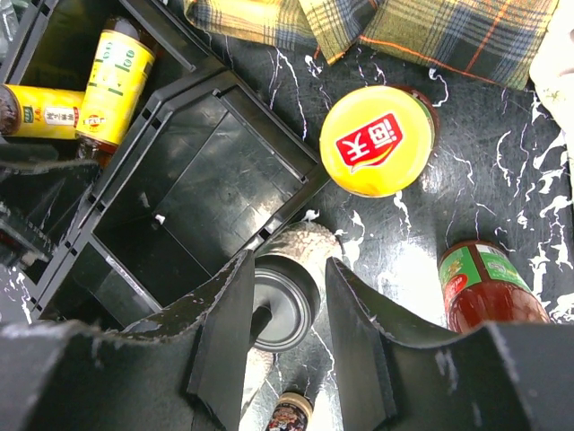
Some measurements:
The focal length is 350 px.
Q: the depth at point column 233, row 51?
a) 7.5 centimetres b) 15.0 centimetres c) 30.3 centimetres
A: c
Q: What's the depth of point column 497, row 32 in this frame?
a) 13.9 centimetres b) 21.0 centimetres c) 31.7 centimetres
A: b
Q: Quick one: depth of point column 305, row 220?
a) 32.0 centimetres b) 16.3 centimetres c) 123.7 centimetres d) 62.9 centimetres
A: a
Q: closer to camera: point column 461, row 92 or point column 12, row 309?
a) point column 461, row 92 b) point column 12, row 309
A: a
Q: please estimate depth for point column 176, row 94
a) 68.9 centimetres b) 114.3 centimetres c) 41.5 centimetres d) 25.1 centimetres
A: d
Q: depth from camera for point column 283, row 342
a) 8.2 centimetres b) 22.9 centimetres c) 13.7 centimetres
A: b
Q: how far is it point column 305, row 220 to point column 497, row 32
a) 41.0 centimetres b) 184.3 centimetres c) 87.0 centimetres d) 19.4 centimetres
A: d
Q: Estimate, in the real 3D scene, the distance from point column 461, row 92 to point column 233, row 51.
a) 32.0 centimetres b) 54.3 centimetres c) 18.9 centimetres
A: c
